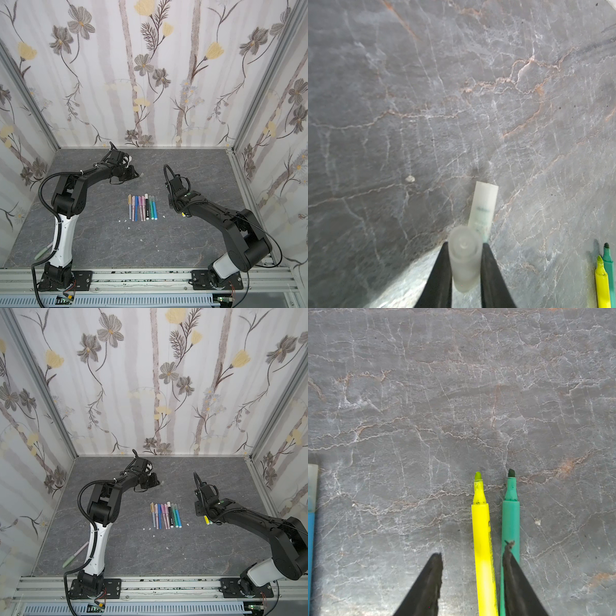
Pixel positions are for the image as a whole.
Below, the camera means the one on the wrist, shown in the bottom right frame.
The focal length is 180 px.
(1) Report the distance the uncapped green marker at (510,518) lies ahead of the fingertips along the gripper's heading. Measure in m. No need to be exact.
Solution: 0.05
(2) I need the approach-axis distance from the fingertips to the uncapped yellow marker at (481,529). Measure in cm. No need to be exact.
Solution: 4
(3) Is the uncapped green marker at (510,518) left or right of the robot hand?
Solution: right
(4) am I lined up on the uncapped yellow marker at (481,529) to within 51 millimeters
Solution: yes
